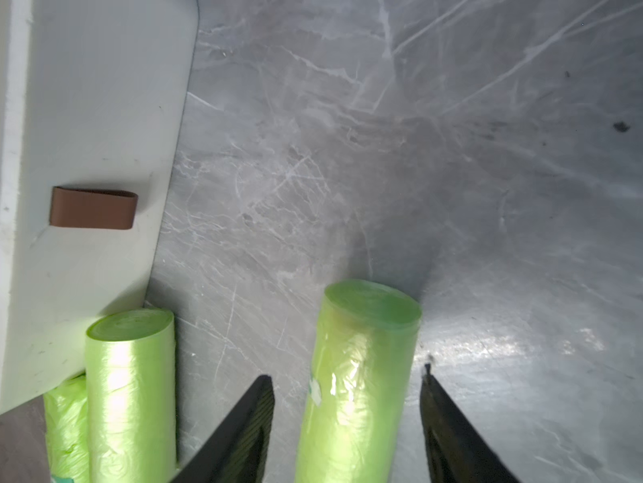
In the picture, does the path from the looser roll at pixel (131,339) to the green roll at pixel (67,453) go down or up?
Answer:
Down.
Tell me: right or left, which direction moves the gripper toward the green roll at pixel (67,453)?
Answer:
Left.
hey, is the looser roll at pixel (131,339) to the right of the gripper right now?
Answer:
Nope.
